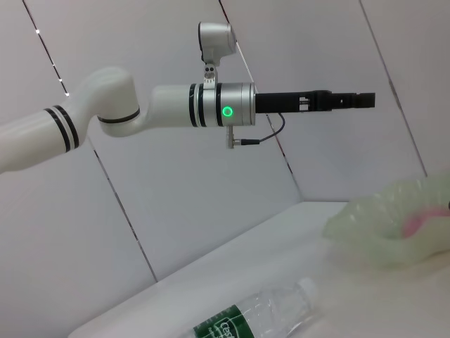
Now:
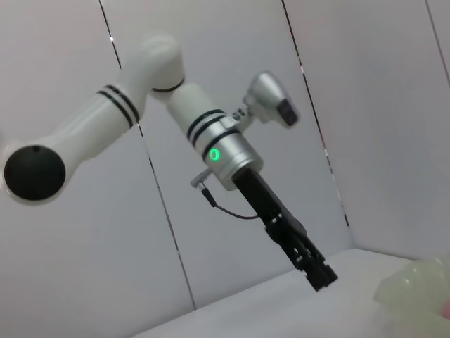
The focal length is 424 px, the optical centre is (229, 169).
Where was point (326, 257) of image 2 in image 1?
[278, 213]
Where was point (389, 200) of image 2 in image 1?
[328, 149]
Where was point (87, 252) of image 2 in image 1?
[36, 241]
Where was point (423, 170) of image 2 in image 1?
[355, 113]
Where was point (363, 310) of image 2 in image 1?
[315, 251]
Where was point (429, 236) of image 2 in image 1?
[368, 175]
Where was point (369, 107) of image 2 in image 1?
[300, 61]
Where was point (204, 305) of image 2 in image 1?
[166, 277]
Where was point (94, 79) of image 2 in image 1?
[17, 62]
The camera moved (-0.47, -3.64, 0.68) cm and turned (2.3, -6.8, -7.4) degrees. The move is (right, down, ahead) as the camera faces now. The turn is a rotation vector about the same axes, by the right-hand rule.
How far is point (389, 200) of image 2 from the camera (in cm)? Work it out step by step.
Same point in image 1: (328, 149)
Lens distortion: small
With the camera's turn undone = (328, 149) rotated by (-2.3, 6.8, 7.4) degrees = (383, 182)
Disparity in y = 182 - 200 = -18 px
Pixels from centre = 182 - 169 = 13 px
Depth = (focal length · move down - pixels from centre · move ahead) / disparity = (424 · (-3.64) - 13 · 0.68) / (-18) = (-1543.36 - 8.84) / (-18) = -1552.2 / (-18) = 86.2 cm
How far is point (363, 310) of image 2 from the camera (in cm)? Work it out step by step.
Same point in image 1: (315, 251)
Lens distortion: small
With the camera's turn undone = (315, 251) rotated by (-2.3, 6.8, 7.4) degrees = (357, 286)
Disparity in y = 286 - 310 = -24 px
Pixels from centre = 286 - 169 = 117 px
Depth = (focal length · move down - pixels from centre · move ahead) / disparity = (424 · (-3.64) - 117 · 0.68) / (-24) = (-1543.36 - 79.56) / (-24) = -1622.92 / (-24) = 67.6 cm
